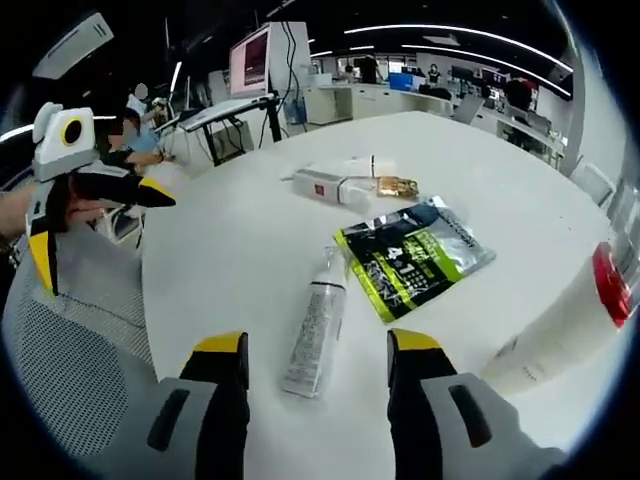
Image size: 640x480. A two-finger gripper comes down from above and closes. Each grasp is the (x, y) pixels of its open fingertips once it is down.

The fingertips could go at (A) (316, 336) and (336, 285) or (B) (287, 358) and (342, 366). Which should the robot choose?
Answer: B

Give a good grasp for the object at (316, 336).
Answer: [[298, 305], [358, 312]]

